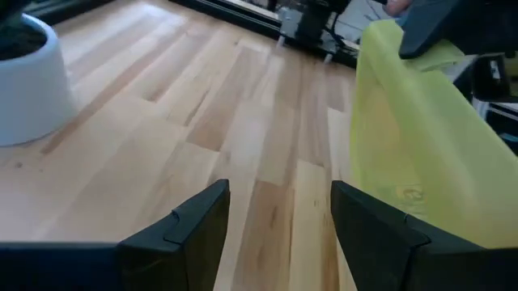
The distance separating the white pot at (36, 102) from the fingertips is 220 mm.
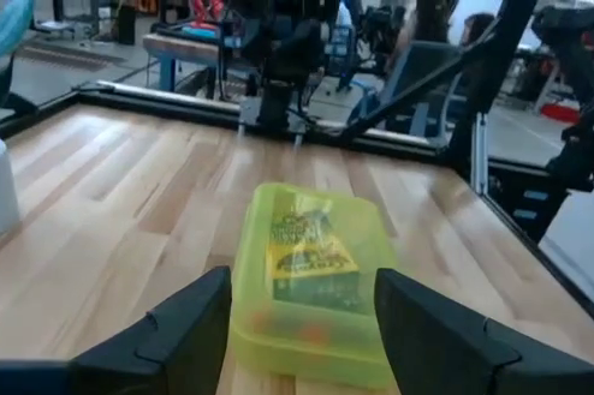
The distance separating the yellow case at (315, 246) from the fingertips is 216 mm.
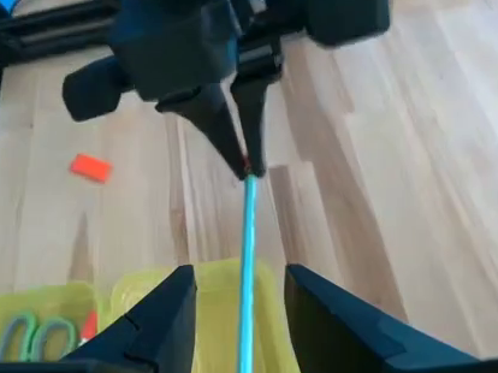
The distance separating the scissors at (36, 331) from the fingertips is 315 mm.
